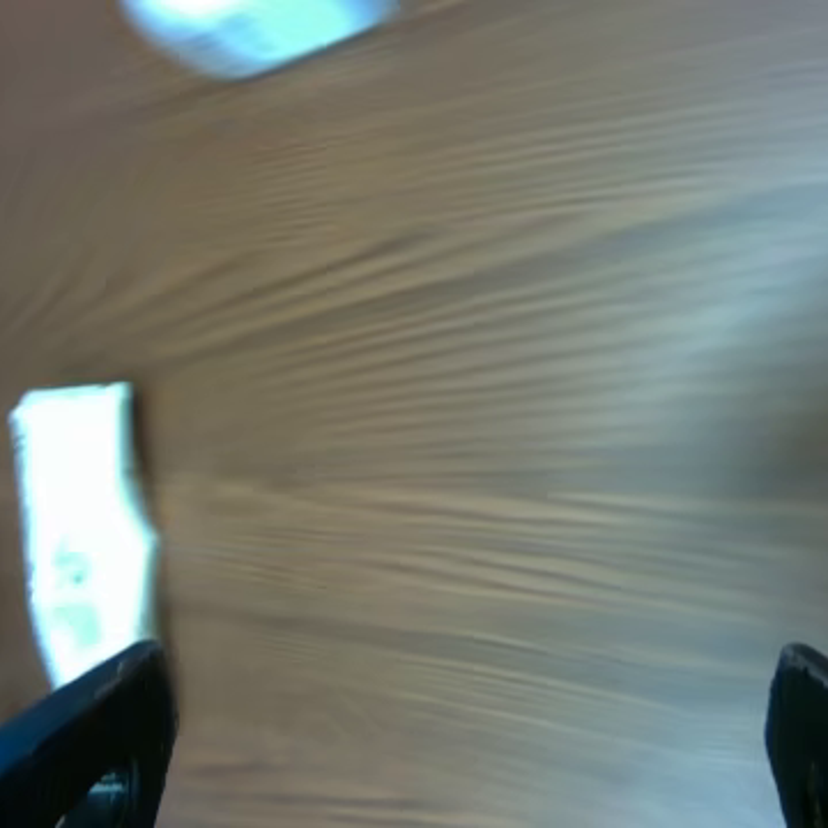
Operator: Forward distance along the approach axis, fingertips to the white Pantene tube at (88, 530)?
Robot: 0.274 m
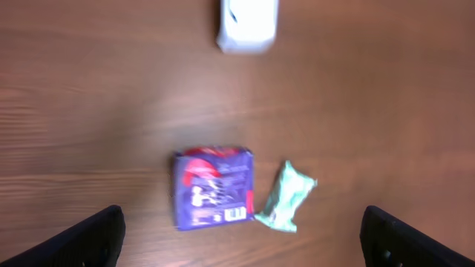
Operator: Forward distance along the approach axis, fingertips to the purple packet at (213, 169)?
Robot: 0.240 m
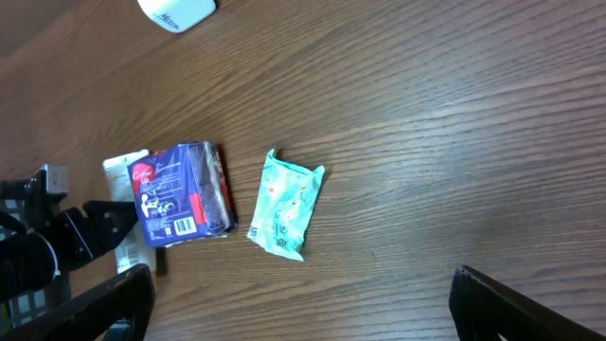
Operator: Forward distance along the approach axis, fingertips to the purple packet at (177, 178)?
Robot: 0.265 m
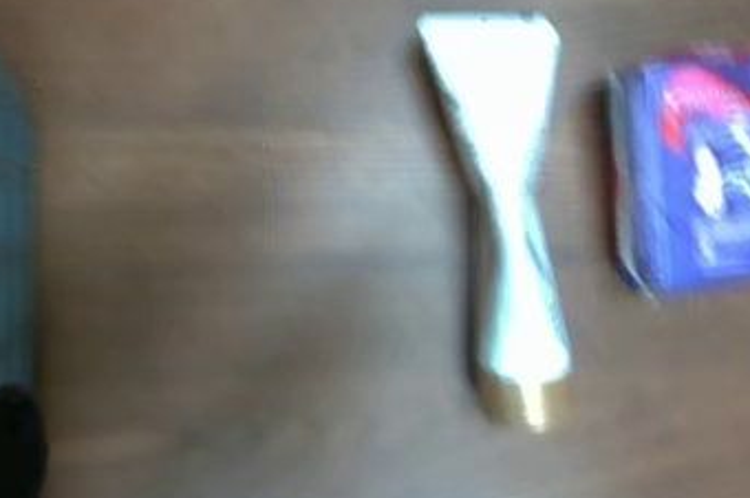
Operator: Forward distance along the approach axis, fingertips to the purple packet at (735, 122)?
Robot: 0.270 m
